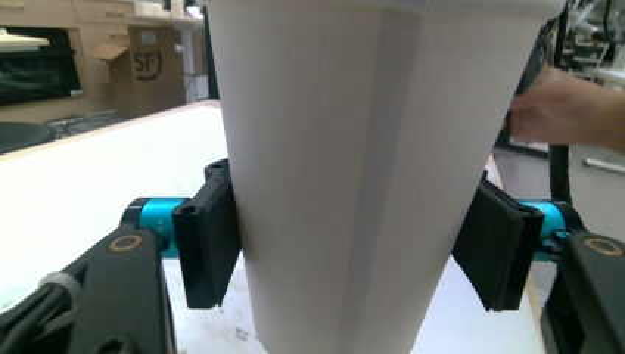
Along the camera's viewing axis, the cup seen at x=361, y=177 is 59 millimeters out.
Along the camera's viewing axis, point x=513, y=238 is 72 millimeters out.
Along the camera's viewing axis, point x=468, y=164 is 66 millimeters out.
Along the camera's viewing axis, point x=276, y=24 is 51 millimeters out.
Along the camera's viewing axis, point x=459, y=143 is 60 millimeters out.
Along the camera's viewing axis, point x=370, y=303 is 77 millimeters out.
